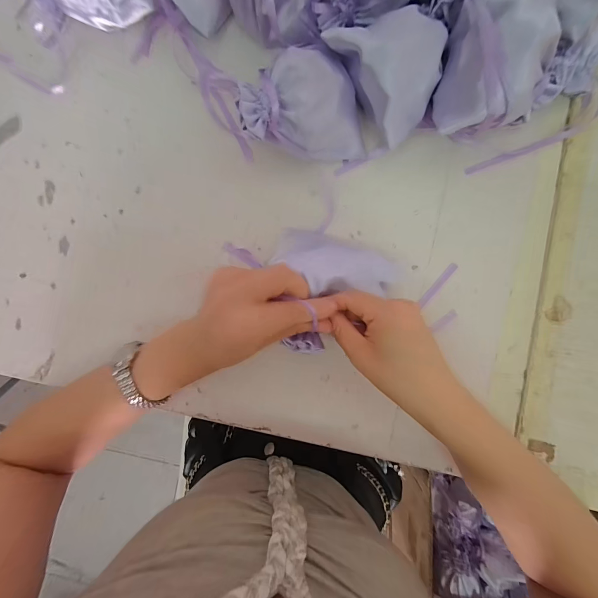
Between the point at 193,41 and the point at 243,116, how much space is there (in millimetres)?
139

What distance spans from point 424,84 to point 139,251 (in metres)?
0.325

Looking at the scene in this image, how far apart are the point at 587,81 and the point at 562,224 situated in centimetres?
13.7

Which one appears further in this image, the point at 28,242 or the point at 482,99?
the point at 28,242

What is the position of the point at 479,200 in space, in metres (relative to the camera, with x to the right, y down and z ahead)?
(0.185, -0.101, 0.309)

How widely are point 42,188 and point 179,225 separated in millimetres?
163

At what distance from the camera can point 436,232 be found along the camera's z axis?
0.311 m

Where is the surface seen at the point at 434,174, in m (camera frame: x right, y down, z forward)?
(0.141, -0.130, 0.314)

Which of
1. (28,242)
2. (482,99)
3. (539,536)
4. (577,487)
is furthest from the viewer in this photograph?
(28,242)

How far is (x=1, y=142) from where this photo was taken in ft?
1.124

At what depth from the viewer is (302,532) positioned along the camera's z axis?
226mm

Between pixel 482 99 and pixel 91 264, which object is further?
pixel 91 264

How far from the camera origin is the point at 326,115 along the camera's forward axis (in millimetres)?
283

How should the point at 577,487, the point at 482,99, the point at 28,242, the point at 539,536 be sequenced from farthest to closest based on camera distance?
the point at 28,242, the point at 577,487, the point at 482,99, the point at 539,536

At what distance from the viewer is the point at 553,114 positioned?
30.6 cm

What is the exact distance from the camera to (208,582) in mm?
186

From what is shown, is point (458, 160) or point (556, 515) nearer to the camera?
point (556, 515)

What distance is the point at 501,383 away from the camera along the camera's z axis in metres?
0.301

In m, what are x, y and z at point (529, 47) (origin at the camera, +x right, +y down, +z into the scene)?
(0.187, -0.205, 0.245)

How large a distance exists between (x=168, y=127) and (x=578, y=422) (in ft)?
1.716

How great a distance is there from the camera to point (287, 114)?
0.278m

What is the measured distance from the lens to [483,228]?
0.305 meters

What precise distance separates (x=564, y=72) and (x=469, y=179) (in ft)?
0.404
